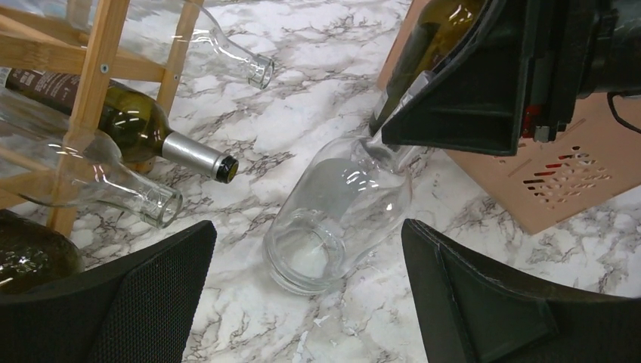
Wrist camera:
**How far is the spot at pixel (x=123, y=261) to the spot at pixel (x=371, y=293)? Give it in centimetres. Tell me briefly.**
I get 31.6 cm.

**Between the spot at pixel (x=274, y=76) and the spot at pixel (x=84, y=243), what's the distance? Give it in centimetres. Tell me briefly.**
About 33.2 cm.

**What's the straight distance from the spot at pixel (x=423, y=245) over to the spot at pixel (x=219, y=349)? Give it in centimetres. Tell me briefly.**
Just about 27.5 cm.

